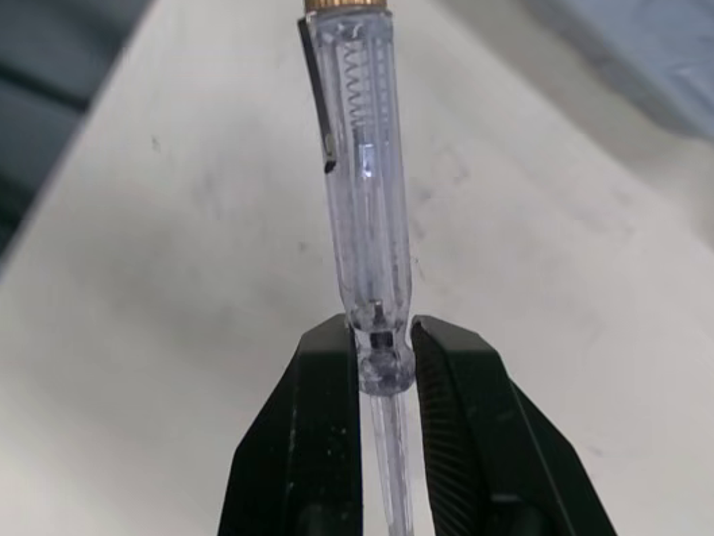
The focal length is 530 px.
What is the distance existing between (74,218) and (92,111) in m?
0.03

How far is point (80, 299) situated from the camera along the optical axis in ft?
0.48

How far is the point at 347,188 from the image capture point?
0.288ft

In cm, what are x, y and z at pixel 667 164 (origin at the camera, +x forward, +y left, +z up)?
(14.4, -8.3, 2.8)

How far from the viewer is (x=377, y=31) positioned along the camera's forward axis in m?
0.08

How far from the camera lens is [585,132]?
141 millimetres

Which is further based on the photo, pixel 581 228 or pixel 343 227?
pixel 581 228

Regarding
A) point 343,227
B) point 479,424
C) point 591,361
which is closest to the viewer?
point 479,424

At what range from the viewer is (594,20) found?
122mm

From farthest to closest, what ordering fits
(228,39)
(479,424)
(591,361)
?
(591,361), (228,39), (479,424)

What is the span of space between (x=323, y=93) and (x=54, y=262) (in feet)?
0.34

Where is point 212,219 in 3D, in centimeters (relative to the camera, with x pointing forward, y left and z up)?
(14.3, 3.9, 1.3)

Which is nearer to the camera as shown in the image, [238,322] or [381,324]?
[381,324]

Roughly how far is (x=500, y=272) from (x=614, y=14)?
0.218 ft

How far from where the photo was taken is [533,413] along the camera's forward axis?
0.07 metres

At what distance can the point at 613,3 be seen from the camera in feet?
0.39

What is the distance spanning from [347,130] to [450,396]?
4.3 centimetres

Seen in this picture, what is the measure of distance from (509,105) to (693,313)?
81 mm

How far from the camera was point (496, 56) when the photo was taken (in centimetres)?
13.6

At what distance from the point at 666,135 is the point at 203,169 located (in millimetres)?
123

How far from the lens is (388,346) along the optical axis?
0.10 metres

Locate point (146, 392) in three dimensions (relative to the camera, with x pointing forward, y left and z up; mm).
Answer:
(150, 61, -36)

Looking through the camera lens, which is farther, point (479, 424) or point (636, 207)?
point (636, 207)
